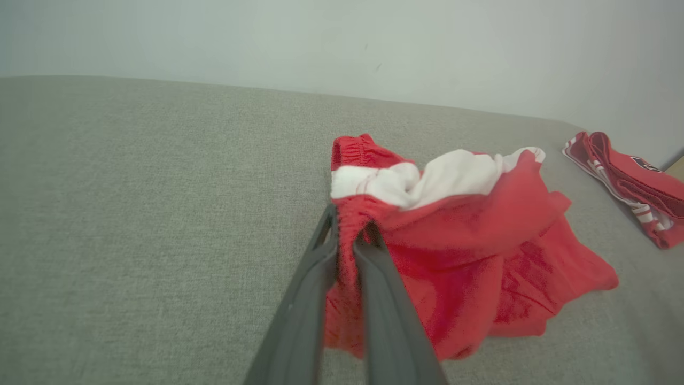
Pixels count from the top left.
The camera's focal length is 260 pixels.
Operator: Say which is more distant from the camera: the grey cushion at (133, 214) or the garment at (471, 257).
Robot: the grey cushion
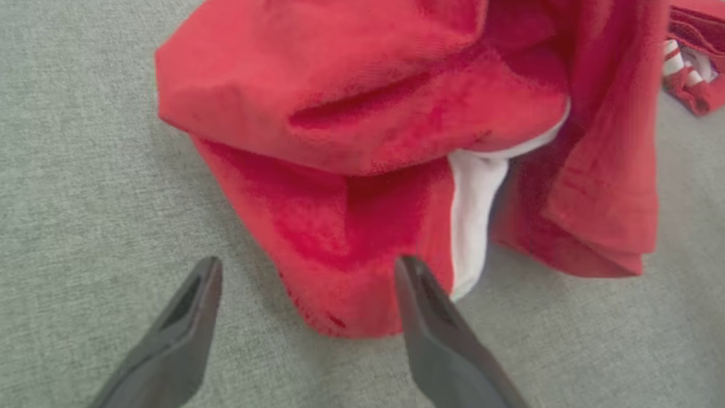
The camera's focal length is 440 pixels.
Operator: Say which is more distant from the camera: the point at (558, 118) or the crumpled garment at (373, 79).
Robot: the point at (558, 118)
